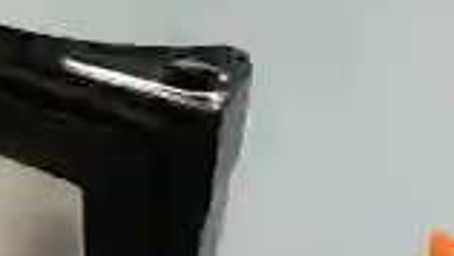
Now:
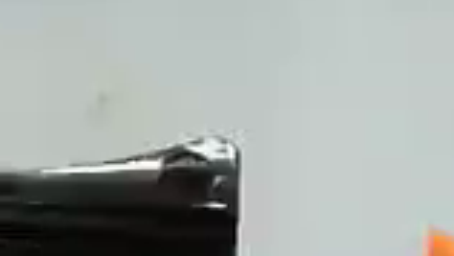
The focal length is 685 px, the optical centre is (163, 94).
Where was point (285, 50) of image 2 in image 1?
[371, 2]
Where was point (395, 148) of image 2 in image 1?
out of view
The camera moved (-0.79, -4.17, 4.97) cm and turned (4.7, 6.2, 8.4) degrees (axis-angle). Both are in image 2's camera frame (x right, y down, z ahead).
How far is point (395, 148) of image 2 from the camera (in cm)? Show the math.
Same point in image 1: out of view, so can't triangulate
Depth by eye: about 159.9 cm
